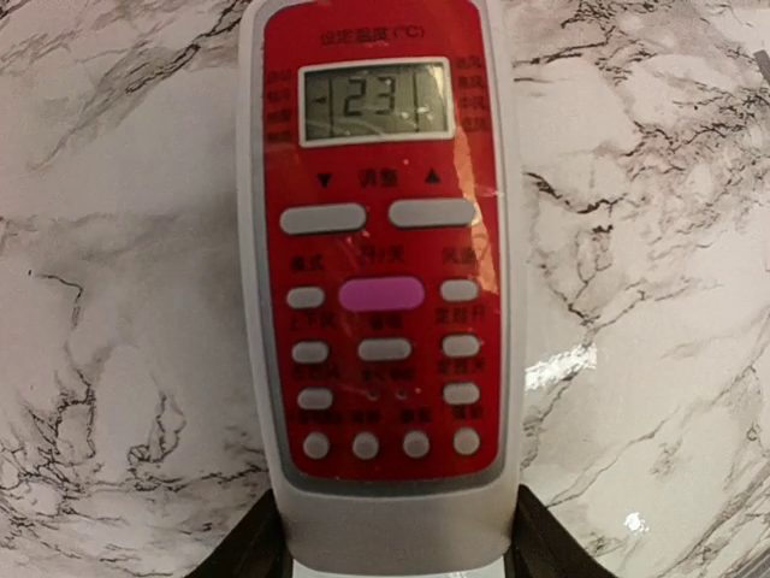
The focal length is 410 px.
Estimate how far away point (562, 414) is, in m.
0.105
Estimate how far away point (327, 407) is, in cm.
7.3
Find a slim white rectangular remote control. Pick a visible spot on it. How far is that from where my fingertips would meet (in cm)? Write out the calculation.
Where the fingertips would meet: at (396, 509), depth ≈ 9.3 cm
Slim white rectangular remote control: at (380, 204), depth ≈ 6.8 cm
Forward = object depth - fingertip depth = 6.8 - 9.3 = -2.5 cm
Right of the fingertips ≈ -0.3 cm
Down from the fingertips ≈ -6.9 cm
Straight-line distance = √(forward² + right² + down²) = √((-2.5)² + (-0.3)² + (-6.9)²) = 7.3 cm
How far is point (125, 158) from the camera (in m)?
0.080
